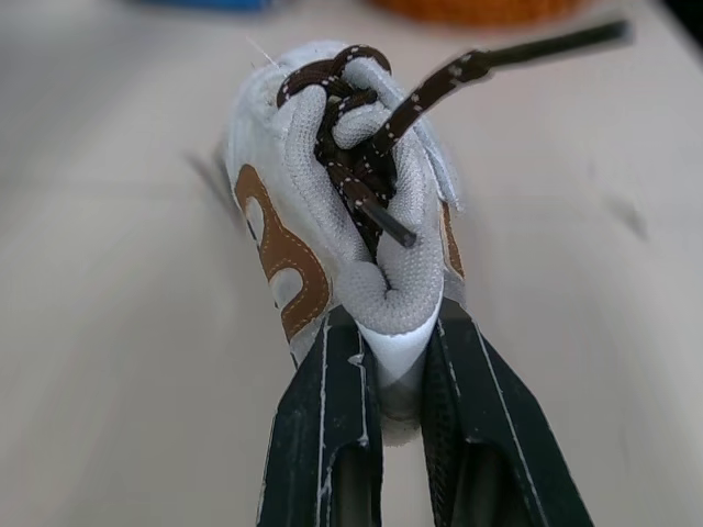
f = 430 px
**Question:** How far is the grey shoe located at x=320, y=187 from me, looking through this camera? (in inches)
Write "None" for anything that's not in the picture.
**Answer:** ~3.7 in

